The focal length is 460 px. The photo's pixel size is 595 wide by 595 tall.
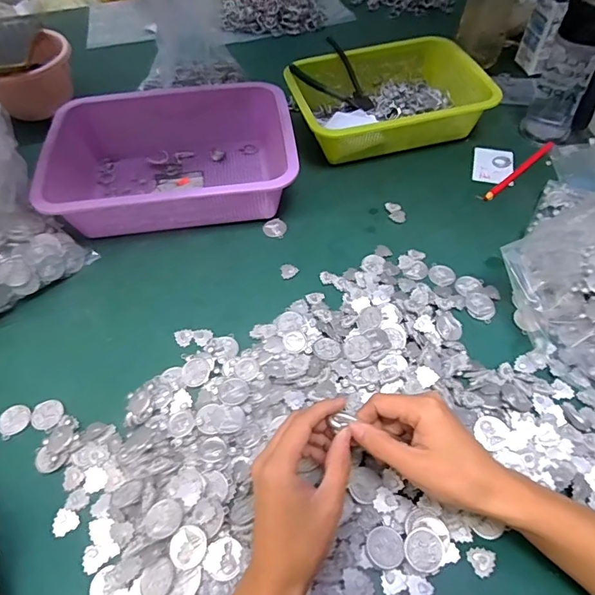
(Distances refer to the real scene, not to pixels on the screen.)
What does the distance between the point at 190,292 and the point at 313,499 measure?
0.965ft

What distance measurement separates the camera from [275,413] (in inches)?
16.74

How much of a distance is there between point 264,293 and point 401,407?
0.236m

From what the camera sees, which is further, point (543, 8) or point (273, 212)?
point (543, 8)

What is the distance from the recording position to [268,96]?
645mm

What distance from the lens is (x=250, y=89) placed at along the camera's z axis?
0.646m

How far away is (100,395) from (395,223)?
1.281ft

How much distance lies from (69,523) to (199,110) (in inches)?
21.29

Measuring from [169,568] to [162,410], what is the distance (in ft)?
0.447

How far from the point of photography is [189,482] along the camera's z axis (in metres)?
0.380

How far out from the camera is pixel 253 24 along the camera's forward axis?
0.890 metres

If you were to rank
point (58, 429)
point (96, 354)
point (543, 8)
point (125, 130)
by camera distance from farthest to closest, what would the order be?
point (543, 8)
point (125, 130)
point (96, 354)
point (58, 429)

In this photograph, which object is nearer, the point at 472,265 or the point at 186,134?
the point at 472,265

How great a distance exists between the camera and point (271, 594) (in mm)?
288

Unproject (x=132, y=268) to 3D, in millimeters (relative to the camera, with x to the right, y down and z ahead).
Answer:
(-199, -35, 554)

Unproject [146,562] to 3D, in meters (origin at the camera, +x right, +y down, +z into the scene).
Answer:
(-0.116, 0.203, 0.353)

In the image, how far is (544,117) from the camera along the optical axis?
67.6 cm

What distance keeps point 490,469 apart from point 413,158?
0.467 m

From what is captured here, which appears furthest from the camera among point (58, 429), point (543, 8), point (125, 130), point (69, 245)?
point (543, 8)

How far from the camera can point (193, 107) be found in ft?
2.171

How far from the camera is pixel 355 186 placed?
626 millimetres

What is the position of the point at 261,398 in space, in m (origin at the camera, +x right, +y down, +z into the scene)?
(-0.034, 0.095, 0.435)

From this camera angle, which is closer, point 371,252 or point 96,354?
point 96,354
